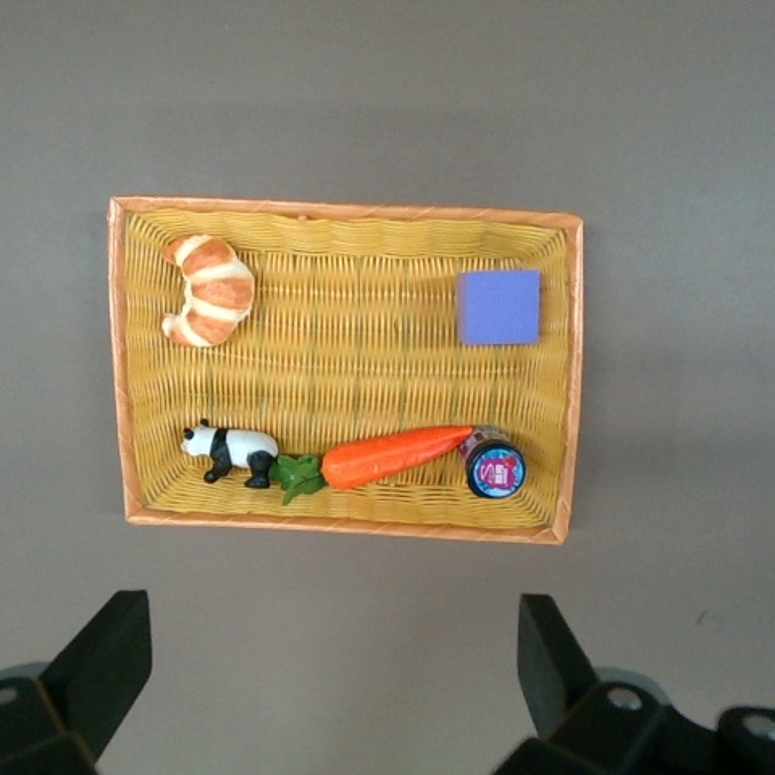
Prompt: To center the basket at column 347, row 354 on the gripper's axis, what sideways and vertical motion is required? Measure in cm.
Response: left by 1.4 centimetres, then up by 6.2 centimetres

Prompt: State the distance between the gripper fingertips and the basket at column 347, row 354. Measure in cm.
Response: approx. 43.8 centimetres

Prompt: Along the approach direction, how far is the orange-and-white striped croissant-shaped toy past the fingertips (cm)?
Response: approx. 38.3 centimetres

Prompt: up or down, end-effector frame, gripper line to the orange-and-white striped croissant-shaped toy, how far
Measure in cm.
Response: up by 12.6 centimetres

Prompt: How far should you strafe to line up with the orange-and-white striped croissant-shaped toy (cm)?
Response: left by 12.3 centimetres

